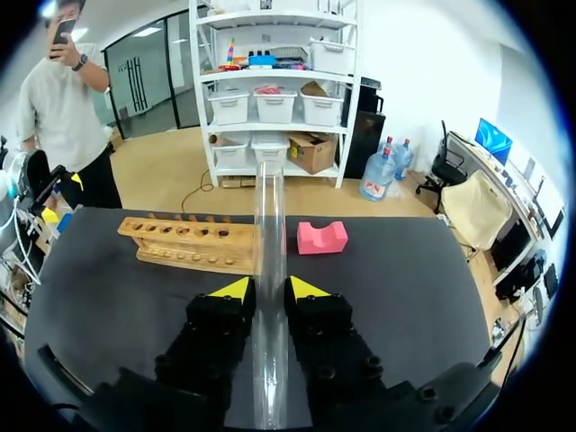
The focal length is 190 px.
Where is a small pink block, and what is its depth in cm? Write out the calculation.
Location: (330, 238)
Edge pixels: (322, 228), (323, 253)
Size in the image = sqrt((323 - 322)^2 + (253 - 228)^2) = 25 px
Real size ≈ 4.5 cm
Depth = focal length * real size / size in the image = 190 * 4.5 / 25 = 34.2 cm
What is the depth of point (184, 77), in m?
2.37
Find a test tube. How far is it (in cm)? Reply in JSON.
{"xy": [268, 326], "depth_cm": 9.7}
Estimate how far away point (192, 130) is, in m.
2.83
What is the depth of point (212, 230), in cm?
25.0
